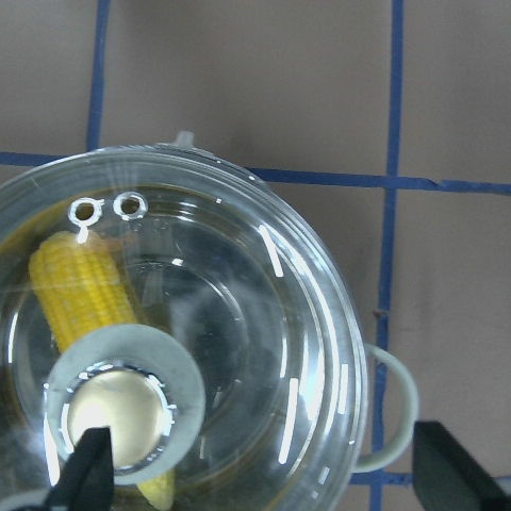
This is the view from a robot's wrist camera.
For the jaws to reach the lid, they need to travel 7.3 cm to the left, 1.0 cm up and 19.7 cm forward.
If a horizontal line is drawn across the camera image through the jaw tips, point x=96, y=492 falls below it.
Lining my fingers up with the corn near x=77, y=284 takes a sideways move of 9.7 cm to the left.
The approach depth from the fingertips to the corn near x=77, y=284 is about 13.4 cm.
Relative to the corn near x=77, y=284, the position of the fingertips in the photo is lower.
